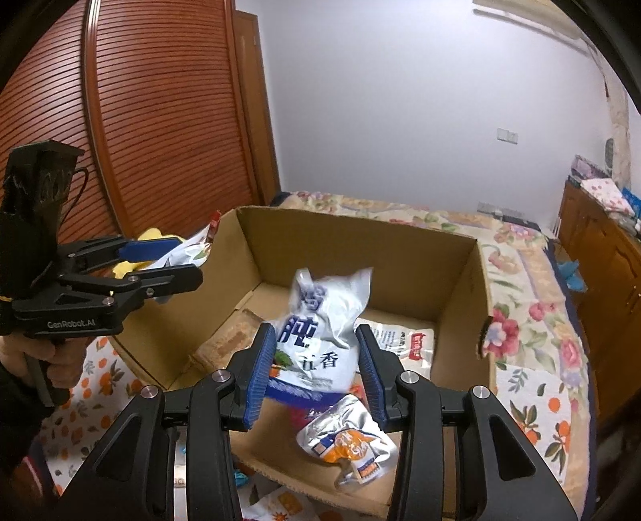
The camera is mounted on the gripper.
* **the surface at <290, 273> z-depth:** 34.4 centimeters
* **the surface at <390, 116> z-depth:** 151.0 centimeters
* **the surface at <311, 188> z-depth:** 216.5 centimeters
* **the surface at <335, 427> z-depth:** 17.6 centimeters
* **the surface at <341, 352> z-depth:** 10.8 centimeters
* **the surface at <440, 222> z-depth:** 102.6 centimeters
